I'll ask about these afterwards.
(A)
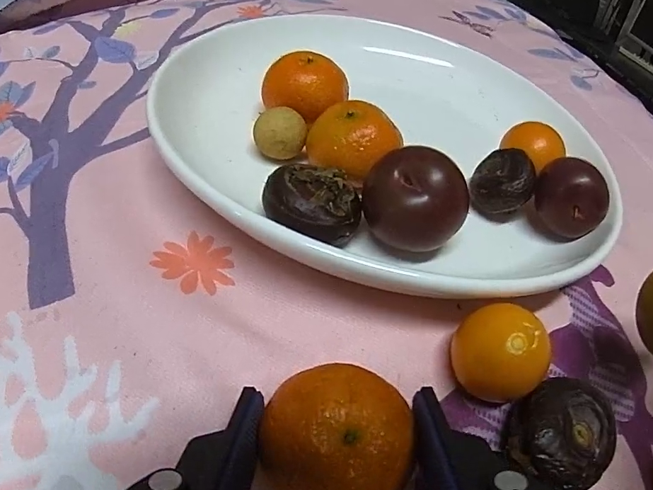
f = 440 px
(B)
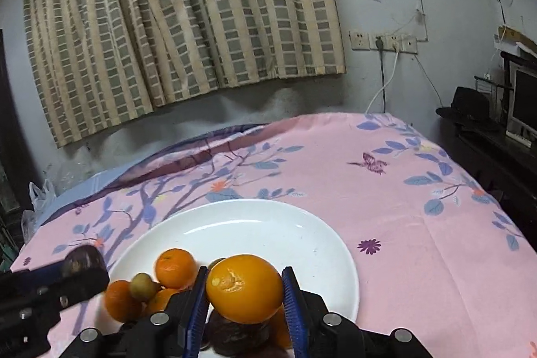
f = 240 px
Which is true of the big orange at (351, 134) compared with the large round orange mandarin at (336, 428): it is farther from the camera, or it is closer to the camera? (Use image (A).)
Farther
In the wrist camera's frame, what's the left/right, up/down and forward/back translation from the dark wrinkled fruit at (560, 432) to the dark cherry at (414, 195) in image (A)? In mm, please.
46 mm left, 80 mm up, 26 mm forward
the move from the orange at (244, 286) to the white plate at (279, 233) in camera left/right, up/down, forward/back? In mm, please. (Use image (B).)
38 mm right, 7 mm up, 177 mm forward
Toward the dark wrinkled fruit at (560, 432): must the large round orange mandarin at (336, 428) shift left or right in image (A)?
Right
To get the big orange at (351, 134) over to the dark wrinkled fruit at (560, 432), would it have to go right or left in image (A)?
Right
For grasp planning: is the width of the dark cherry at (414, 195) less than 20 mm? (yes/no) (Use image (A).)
No
